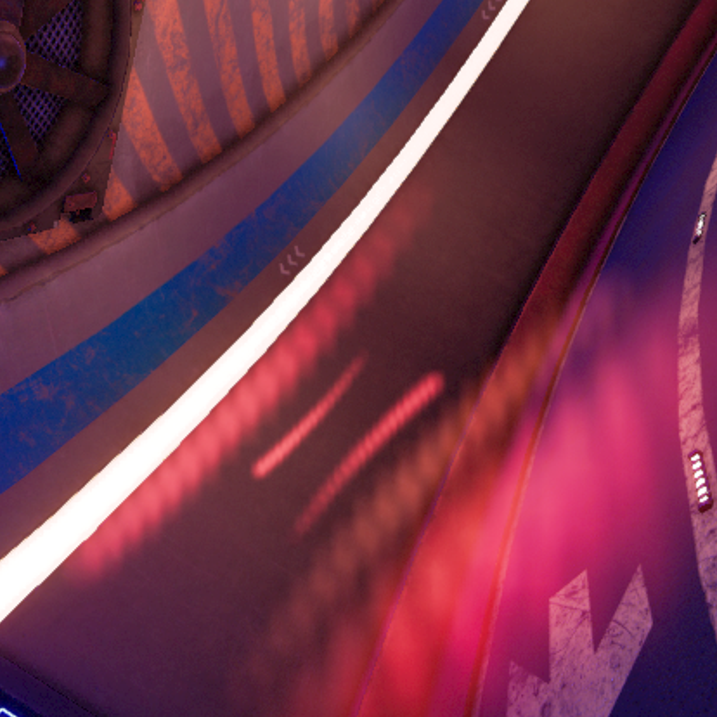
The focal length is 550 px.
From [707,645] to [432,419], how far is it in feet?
38.0

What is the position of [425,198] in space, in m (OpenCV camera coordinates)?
(2.57, -6.09, 22.85)

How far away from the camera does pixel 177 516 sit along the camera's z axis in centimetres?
1181

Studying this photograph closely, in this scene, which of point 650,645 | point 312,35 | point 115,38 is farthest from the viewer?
point 312,35

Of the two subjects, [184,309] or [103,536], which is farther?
[184,309]

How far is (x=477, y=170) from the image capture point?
79.2 feet

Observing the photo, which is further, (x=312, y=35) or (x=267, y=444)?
(x=312, y=35)

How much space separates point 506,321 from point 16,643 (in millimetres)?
17674

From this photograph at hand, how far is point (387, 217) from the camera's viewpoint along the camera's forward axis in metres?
21.8

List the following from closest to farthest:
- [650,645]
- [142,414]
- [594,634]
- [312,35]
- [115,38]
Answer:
1. [650,645]
2. [594,634]
3. [115,38]
4. [142,414]
5. [312,35]

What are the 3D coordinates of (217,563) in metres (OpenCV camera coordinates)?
(-3.05, 4.46, 11.39)

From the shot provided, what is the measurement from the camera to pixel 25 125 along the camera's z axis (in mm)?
9087

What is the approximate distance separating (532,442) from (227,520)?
825 cm

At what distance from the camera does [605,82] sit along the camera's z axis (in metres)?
26.8

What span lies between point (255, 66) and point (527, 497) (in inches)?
538

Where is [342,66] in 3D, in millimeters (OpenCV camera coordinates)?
(-599, -9633, 20154)

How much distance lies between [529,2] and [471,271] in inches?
550

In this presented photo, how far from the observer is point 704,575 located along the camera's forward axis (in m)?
6.43

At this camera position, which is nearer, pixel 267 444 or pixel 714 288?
pixel 714 288

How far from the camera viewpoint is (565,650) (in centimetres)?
782

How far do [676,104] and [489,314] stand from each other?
12.6m

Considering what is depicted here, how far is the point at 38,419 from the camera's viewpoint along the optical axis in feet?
36.1

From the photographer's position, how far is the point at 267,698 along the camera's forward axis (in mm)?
9711
